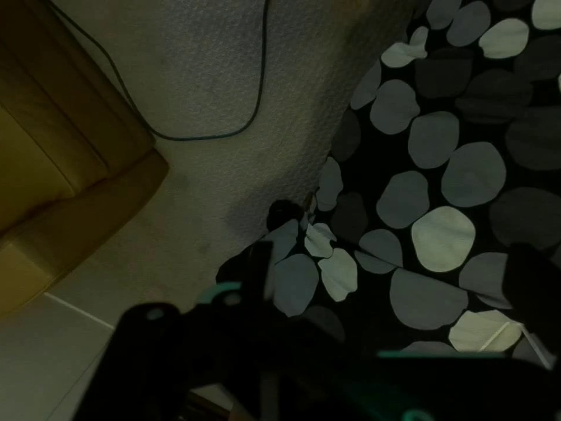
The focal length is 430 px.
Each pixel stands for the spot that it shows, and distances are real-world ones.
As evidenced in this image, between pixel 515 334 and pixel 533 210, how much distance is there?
0.181 m

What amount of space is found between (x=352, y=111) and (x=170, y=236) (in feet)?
2.907

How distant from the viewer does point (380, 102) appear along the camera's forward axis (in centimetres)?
60.3

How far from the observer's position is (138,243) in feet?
4.645

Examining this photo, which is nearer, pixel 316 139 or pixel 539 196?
pixel 539 196

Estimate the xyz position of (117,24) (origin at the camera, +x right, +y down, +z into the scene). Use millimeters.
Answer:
(-397, -455, 1079)

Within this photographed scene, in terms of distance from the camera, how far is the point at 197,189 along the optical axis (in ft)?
4.161

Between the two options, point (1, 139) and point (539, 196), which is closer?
point (539, 196)

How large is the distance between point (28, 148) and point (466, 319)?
88.8cm

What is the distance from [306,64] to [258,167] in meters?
0.307

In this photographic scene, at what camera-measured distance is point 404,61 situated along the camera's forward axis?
573 millimetres

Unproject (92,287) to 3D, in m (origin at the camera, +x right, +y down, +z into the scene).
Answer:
(-0.659, 0.270, 1.551)

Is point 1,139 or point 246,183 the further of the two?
point 246,183

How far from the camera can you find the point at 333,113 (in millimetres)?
1066

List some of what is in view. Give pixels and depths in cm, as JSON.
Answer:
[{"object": "bedspread", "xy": [442, 239], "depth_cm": 52.3}]

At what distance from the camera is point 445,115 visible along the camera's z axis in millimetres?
523

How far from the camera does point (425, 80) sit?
1.794ft

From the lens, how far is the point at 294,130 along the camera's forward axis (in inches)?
43.71
